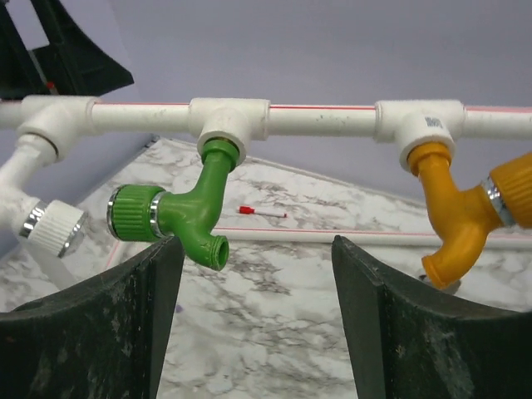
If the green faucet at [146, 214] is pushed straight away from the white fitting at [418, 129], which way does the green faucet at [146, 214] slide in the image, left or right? left
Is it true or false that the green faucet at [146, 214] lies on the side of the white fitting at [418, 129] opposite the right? true
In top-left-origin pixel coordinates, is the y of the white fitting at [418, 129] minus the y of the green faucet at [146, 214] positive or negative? negative
